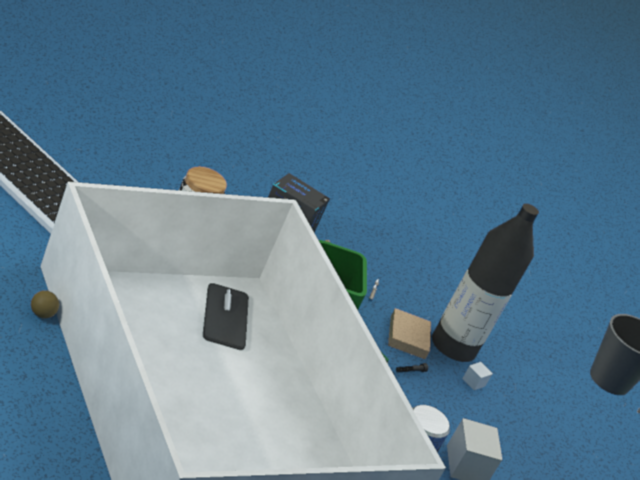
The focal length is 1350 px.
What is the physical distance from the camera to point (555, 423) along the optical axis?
91.94 inches

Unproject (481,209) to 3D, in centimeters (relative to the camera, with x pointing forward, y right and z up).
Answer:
(284.6, 34.1, 6.4)

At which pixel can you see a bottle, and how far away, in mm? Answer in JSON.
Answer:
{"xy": [486, 287], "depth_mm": 2288}

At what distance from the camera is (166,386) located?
2038 millimetres

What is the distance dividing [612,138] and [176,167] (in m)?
1.323

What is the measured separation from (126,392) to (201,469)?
18.4 centimetres

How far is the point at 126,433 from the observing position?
1.814m

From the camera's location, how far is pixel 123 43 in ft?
9.340

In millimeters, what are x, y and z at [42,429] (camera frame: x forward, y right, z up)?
(1878, -386, -264)

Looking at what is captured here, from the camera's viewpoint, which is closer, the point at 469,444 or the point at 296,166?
the point at 469,444

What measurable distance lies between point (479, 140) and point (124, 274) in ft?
3.799

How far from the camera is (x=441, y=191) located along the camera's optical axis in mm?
2845

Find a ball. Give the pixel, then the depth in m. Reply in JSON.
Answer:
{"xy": [44, 304], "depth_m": 2.035}

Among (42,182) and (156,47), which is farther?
(156,47)

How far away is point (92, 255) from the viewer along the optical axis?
1.962m

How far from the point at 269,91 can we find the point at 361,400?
1056 mm

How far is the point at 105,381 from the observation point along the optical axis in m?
1.891

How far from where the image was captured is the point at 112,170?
245.2cm

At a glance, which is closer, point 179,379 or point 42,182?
point 179,379
